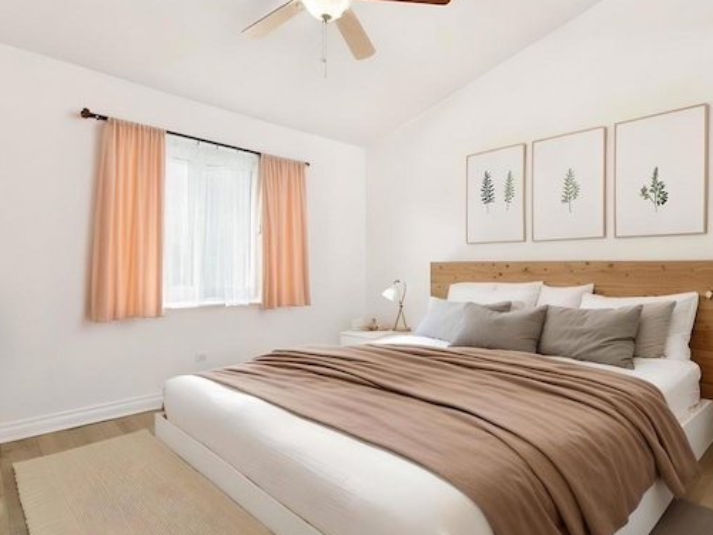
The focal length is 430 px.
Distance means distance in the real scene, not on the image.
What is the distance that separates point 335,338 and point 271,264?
1.17 m

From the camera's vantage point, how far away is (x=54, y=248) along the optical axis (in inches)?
114

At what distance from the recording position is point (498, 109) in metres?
3.73

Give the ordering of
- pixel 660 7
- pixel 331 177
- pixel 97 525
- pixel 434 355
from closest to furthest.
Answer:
1. pixel 97 525
2. pixel 434 355
3. pixel 660 7
4. pixel 331 177

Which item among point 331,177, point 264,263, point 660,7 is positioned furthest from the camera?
point 331,177

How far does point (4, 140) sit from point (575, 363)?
12.0 ft

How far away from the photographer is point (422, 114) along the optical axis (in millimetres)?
4315

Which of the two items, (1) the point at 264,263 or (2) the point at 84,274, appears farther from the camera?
(1) the point at 264,263

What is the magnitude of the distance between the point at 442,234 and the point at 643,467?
2.80 m

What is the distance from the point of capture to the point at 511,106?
365cm

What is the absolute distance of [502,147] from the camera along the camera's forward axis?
3.67 m

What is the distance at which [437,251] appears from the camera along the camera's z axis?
4.16 metres

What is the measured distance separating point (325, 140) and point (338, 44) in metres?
1.39

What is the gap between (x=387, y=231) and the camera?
4658 millimetres

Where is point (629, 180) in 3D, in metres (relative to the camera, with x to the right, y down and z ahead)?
(1.90, -0.60, 2.97)

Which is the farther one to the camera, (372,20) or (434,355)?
(372,20)

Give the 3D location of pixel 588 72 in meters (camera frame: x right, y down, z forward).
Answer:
(1.73, -1.46, 3.22)

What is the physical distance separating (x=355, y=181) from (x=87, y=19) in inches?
109

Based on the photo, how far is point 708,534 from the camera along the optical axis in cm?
171

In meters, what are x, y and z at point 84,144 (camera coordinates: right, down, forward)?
(-1.89, -0.85, 3.03)

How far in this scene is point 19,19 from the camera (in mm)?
2565

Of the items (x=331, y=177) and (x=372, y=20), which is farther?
(x=331, y=177)

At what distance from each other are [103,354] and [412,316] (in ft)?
8.90
